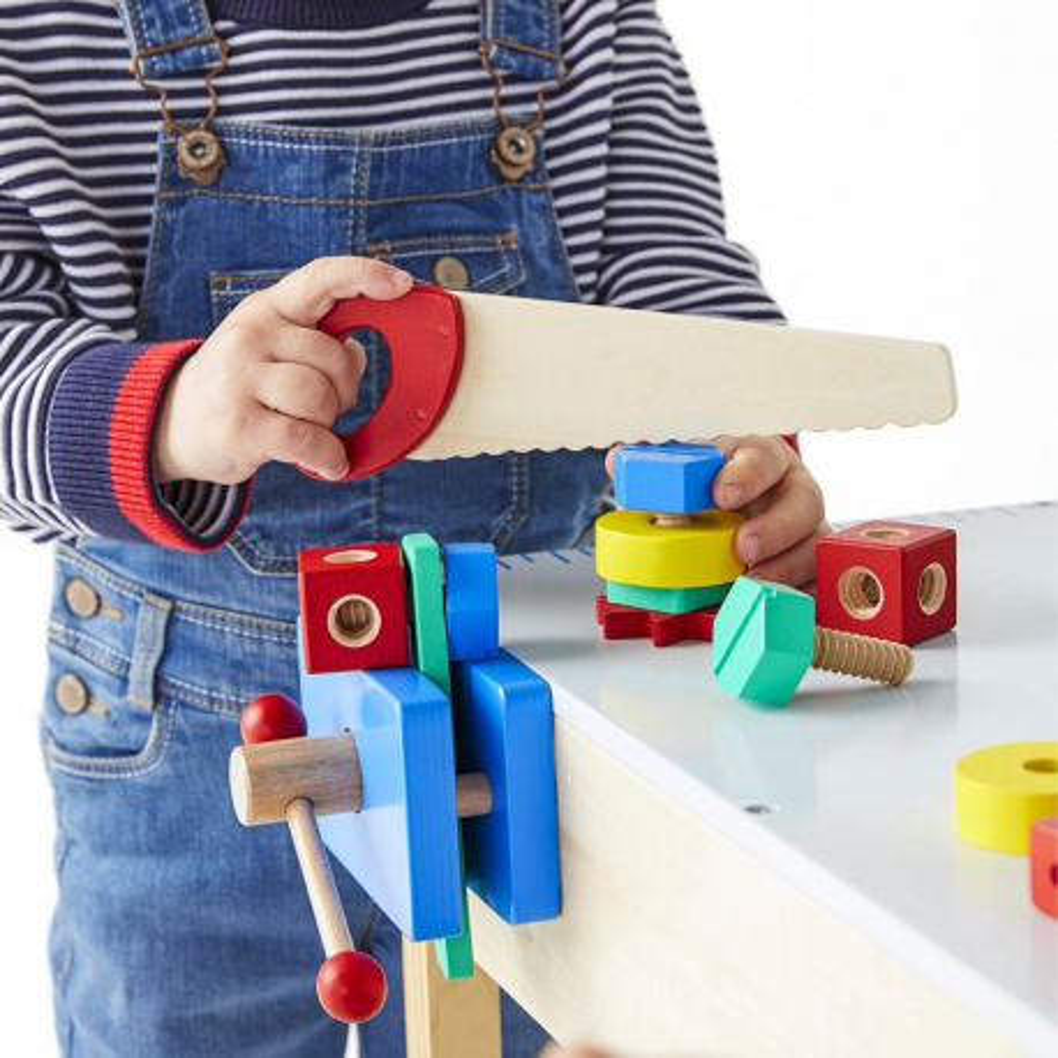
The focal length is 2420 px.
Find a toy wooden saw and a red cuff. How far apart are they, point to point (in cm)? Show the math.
Toy wooden saw: pixel (615, 380), depth ≈ 84.5 cm
Red cuff: pixel (139, 449), depth ≈ 95.6 cm
Gap in the image plane ≈ 18.6 cm
Depth gap = 95.6 − 84.5 = 11.1 cm
Total distance = √(gap in the image plane² + depth gap²) = √(18.6² + 11.1²) = 21.7 cm
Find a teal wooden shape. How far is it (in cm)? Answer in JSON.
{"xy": [442, 677], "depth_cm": 82.0}
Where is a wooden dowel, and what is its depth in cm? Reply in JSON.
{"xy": [319, 779], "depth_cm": 81.8}
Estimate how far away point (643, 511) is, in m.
0.864
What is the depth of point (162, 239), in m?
1.092
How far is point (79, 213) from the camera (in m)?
1.079
